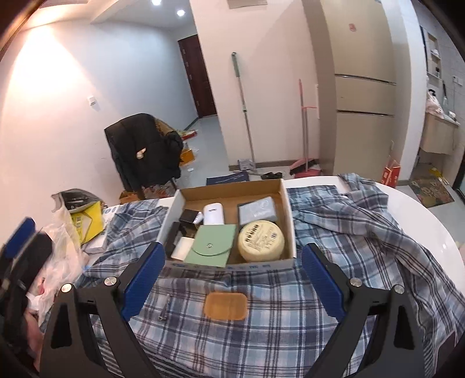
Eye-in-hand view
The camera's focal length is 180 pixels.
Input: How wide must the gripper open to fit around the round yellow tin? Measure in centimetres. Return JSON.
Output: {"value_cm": 7.3}
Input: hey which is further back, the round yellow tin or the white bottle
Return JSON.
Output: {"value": "white bottle"}
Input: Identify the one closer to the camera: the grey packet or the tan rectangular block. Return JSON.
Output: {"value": "tan rectangular block"}
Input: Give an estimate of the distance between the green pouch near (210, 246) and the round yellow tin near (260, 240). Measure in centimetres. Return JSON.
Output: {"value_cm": 8.2}
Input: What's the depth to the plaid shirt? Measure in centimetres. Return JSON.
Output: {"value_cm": 24.8}
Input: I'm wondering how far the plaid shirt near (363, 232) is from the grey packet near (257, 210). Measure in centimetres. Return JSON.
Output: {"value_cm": 20.3}
